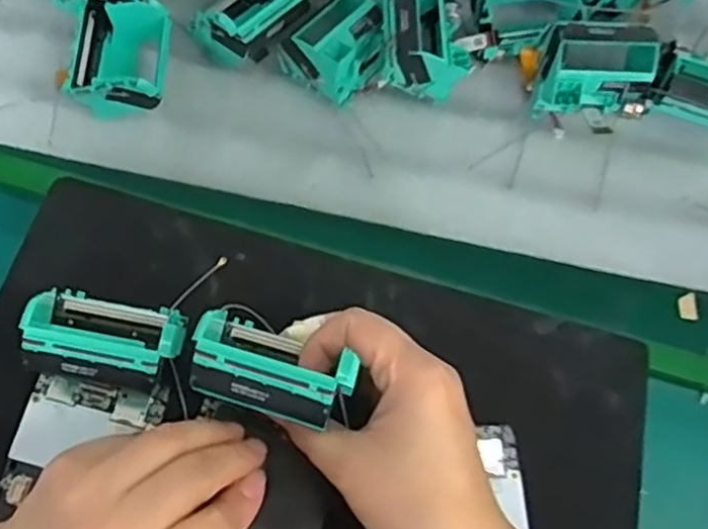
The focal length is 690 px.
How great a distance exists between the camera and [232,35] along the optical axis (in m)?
0.412

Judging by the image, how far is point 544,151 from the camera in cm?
46.4

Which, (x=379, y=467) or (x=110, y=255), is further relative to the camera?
(x=110, y=255)

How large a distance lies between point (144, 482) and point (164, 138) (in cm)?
24.6

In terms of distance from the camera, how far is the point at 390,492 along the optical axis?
286 mm

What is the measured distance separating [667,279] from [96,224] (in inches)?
13.29

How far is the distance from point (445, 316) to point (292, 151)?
0.148m

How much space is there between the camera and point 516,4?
500mm

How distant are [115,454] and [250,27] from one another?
26.5 cm

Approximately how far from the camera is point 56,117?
410 millimetres

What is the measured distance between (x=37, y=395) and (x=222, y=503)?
0.115 metres

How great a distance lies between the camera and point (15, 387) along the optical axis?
327 millimetres

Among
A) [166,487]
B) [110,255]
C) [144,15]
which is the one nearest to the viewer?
[166,487]

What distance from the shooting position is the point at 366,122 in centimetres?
45.0

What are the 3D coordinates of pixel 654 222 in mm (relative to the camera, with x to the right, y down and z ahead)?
(184, -27, 458)

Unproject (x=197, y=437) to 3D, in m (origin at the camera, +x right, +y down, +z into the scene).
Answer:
(-0.067, 0.074, 0.291)

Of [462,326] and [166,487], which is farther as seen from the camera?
[462,326]

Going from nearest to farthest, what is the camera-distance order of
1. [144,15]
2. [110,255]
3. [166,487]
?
[166,487]
[110,255]
[144,15]

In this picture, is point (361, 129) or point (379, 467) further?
point (361, 129)

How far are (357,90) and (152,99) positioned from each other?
0.431ft

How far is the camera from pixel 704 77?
0.470 metres

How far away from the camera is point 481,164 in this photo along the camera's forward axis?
455mm

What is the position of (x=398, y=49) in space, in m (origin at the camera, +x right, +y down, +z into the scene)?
(0.026, -0.132, 0.425)
